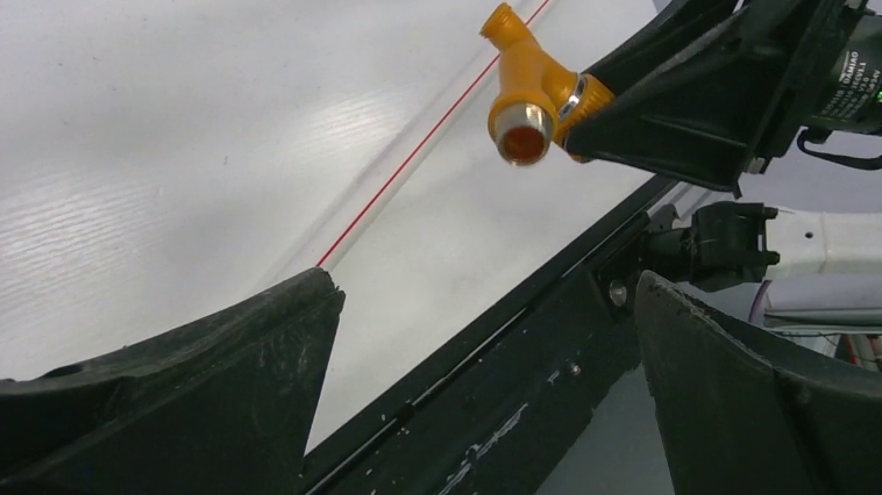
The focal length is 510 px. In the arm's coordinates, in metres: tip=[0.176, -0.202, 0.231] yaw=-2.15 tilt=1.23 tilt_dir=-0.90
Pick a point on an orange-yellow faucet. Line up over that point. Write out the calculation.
Orange-yellow faucet: pixel (546, 112)
Going straight down, the gripper lands at: (254, 305)
Error right in the picture ≈ 0.032 m
Error up in the picture ≈ 0.064 m
Picture right, in the arm's axes = (cos(yaw), sin(yaw)) = (cos(-2.15), sin(-2.15)) = (-0.547, -0.837)
Picture up, in the arm's axes = (-sin(yaw), cos(yaw)) = (0.837, -0.547)
Move = error right × picture right + error up × picture up = 0.032 × (-0.547, -0.837) + 0.064 × (0.837, -0.547) = (0.036, -0.062) m
Target = tip + move = (0.176, -0.202) + (0.036, -0.062) = (0.212, -0.264) m
Distance to move = √(0.036² + (-0.062)²) = 0.072 m
Lined up to begin with (within 0.02 m)? 0.072 ≥ 0.02, so no
